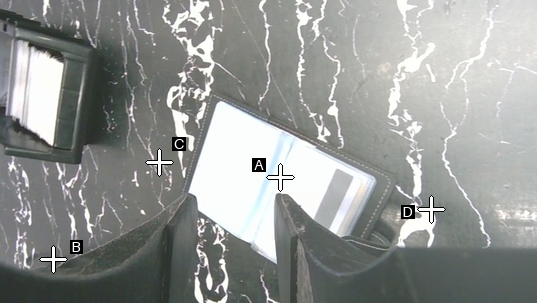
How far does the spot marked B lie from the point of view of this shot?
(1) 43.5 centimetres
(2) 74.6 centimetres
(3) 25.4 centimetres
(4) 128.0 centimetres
(1) 43.5 centimetres

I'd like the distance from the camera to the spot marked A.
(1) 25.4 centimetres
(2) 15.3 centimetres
(1) 25.4 centimetres

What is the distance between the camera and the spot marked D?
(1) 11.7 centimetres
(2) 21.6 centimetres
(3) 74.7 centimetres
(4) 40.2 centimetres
(2) 21.6 centimetres

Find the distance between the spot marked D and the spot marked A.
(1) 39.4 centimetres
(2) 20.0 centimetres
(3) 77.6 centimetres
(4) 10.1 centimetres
(4) 10.1 centimetres

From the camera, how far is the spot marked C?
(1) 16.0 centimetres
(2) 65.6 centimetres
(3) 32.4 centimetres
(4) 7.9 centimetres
(3) 32.4 centimetres

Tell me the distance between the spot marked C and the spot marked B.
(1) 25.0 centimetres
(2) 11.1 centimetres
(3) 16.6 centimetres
(1) 25.0 centimetres

